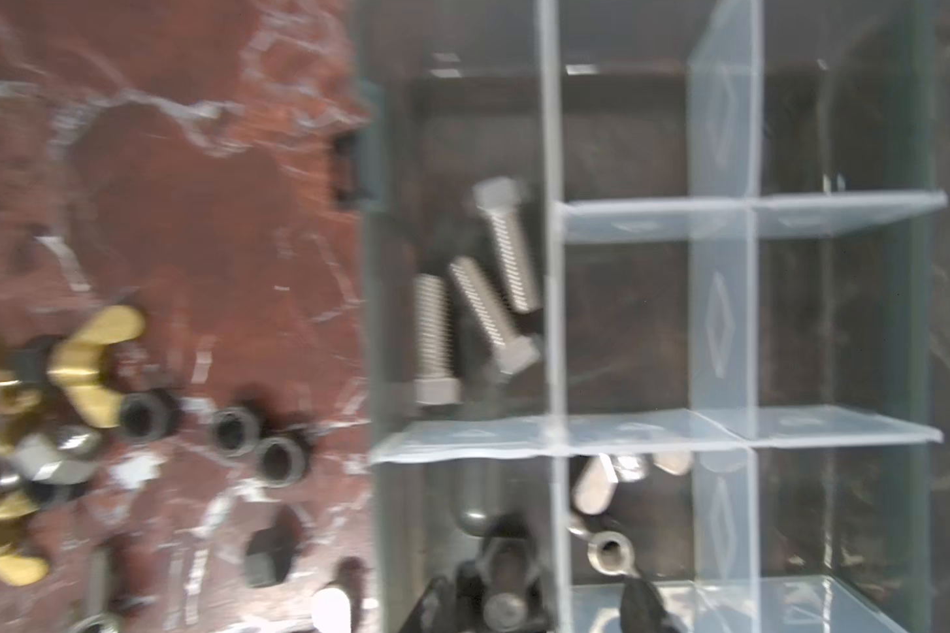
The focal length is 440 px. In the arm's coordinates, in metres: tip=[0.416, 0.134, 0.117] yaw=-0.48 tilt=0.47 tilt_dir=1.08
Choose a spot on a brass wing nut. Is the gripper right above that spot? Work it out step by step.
Brass wing nut: at (75, 368)
Where the gripper would land: (537, 466)
Error right in the picture ≈ -0.189 m
Error up in the picture ≈ 0.040 m
Picture right, in the arm's axes = (cos(yaw), sin(yaw)) = (cos(-0.48), sin(-0.48)) = (0.887, -0.462)
Picture up, in the arm's axes = (-sin(yaw), cos(yaw)) = (0.462, 0.887)
Move = error right · picture right + error up · picture up = -0.189 · (0.887, -0.462) + 0.040 · (0.462, 0.887) = (-0.149, 0.123) m
Goal = tip + move = (0.416, 0.134) + (-0.149, 0.123) = (0.267, 0.257) m
Length of the move = √((-0.149)² + 0.123²) = 0.193 m
Lined up (within 0.02 m)? 0.193 ≥ 0.02, so no
